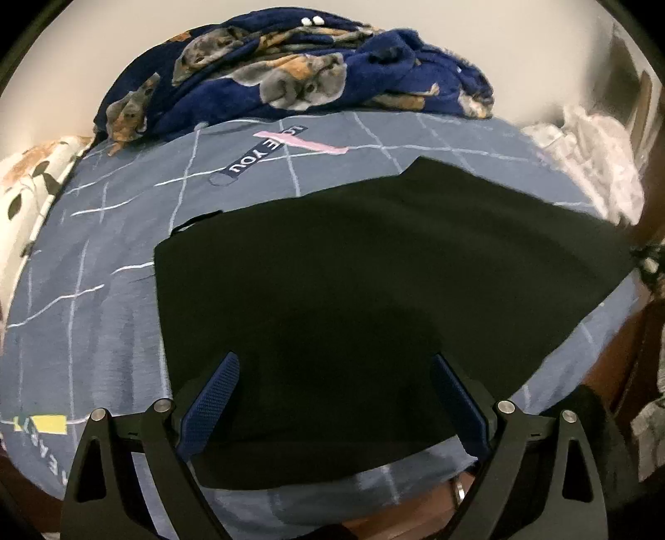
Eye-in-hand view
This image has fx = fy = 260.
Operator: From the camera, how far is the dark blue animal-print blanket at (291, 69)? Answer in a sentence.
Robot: Along the camera's viewing axis, the dark blue animal-print blanket at (291, 69) is 11.0 inches out.
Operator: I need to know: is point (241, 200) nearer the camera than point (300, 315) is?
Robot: no
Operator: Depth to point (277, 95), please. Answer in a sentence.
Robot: Point (277, 95) appears at a camera distance of 11.9 inches.
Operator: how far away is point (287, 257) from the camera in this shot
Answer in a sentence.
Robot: The scene depth at point (287, 257) is 6.4 inches.
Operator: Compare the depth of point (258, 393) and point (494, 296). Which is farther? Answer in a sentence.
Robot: Between point (258, 393) and point (494, 296), the object deeper in the scene is point (494, 296).
